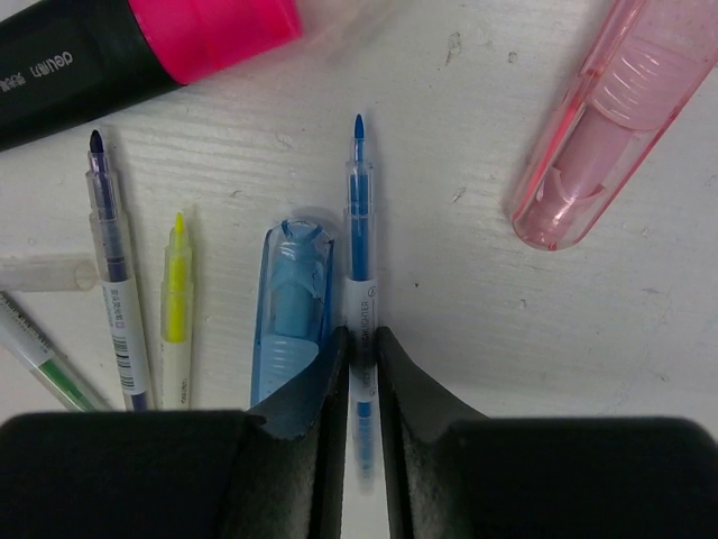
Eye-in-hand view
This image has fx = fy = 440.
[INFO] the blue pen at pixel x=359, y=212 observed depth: 13 centimetres
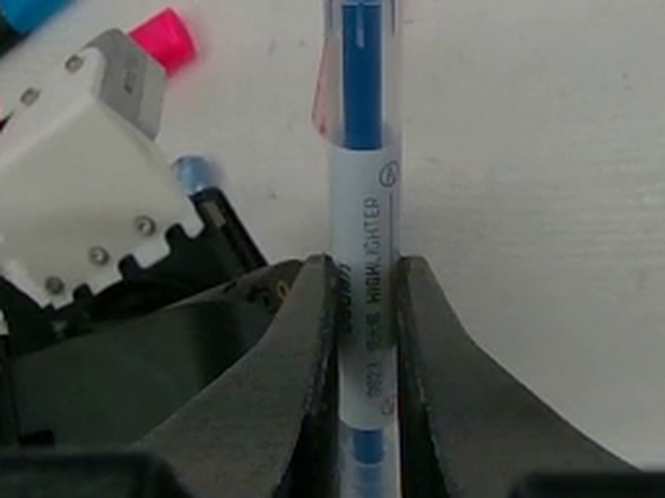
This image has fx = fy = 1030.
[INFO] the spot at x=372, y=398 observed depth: 15 centimetres
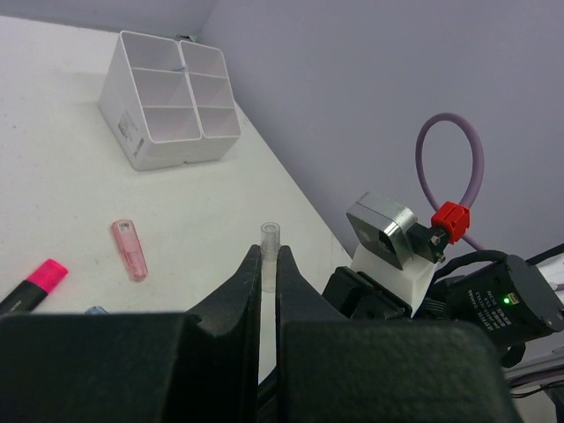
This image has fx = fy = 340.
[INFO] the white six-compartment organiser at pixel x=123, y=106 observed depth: 50 centimetres
